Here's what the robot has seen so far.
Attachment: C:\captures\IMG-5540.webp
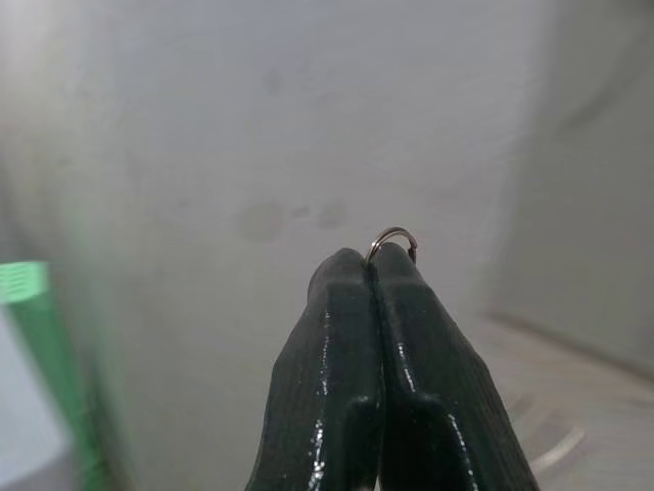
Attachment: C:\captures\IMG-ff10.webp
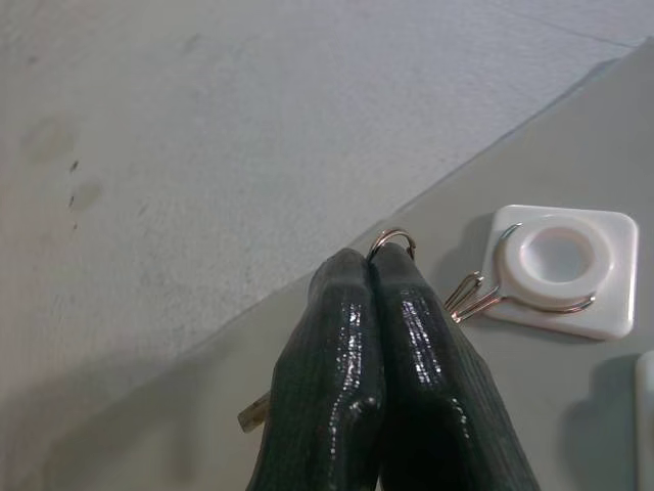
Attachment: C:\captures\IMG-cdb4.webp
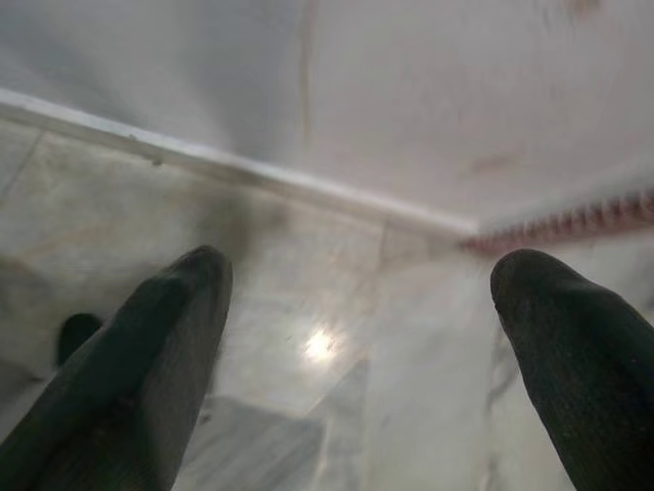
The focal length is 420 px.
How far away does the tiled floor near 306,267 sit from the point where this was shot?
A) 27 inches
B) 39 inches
A
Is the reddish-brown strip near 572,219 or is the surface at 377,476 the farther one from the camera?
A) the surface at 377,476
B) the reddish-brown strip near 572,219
A
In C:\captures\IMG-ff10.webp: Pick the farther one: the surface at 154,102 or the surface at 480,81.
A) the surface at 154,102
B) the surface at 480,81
A
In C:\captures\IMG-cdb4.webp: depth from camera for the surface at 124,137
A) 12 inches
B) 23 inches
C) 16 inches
B
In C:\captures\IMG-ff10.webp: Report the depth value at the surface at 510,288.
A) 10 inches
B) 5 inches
B
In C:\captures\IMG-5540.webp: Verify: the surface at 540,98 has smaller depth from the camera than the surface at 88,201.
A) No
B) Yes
B
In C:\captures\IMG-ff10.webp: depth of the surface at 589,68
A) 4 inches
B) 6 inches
B
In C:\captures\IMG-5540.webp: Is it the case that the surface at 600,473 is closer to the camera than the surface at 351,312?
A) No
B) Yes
A
